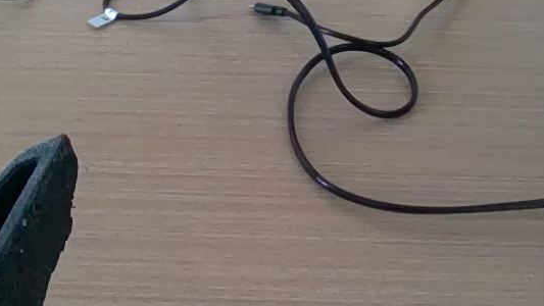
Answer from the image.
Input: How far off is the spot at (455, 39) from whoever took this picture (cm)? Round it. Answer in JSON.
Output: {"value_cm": 40}
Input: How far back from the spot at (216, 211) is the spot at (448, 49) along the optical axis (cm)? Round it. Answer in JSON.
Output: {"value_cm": 9}
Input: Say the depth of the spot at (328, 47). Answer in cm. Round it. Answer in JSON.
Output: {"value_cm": 38}
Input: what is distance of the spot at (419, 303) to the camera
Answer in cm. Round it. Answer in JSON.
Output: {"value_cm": 27}
